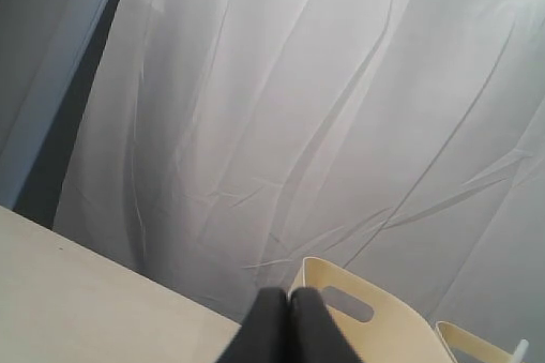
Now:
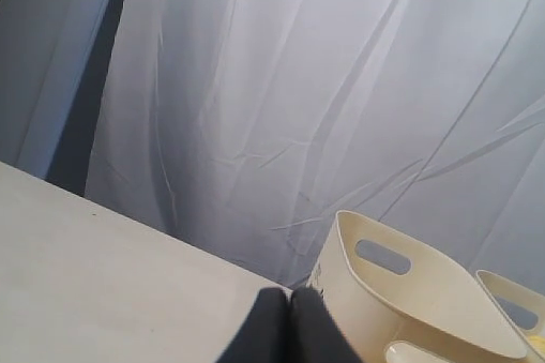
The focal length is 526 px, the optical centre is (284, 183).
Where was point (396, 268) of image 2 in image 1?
[359, 315]
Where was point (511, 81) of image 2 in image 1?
[476, 139]
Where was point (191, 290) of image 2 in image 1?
[153, 331]
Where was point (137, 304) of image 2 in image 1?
[97, 346]
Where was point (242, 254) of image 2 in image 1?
[209, 292]
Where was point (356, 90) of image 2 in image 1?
[329, 137]
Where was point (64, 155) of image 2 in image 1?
[36, 182]
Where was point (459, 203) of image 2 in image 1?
[425, 252]
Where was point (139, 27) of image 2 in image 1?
[121, 62]
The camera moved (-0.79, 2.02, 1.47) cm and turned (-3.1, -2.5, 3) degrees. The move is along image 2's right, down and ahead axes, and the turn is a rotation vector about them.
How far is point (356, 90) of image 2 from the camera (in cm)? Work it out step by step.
In image 1: (329, 137)
Lens distortion: small
Corrected for the turn = (329, 137) rotated by (3.1, 2.5, -3) degrees = (349, 105)
Parallax in y = 105 - 90 = 15 px
Pixels from centre = 105 - 183 = -78 px
Depth = (focal length × move down - pixels from centre × move ahead) / parallax = (526 × 2.02 - (-78) × 1.47) / 15 = (1062.52 - (-114.66)) / 15 = 1177.18 / 15 = 78.5 cm
